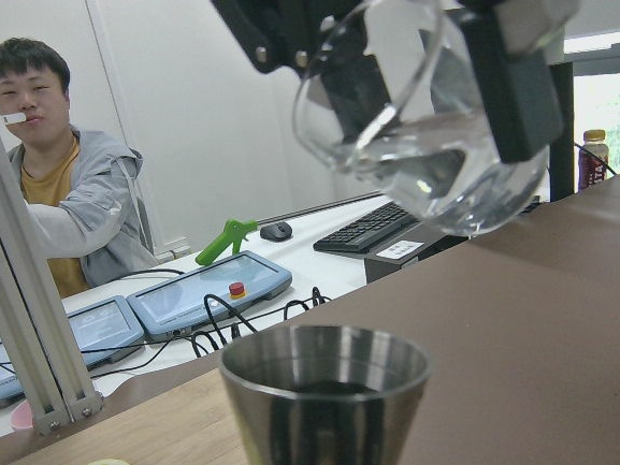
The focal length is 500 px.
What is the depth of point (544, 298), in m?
0.599
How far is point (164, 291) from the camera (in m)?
1.036
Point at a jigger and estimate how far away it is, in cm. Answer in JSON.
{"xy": [325, 397], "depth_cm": 9.4}
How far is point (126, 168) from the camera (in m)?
1.305
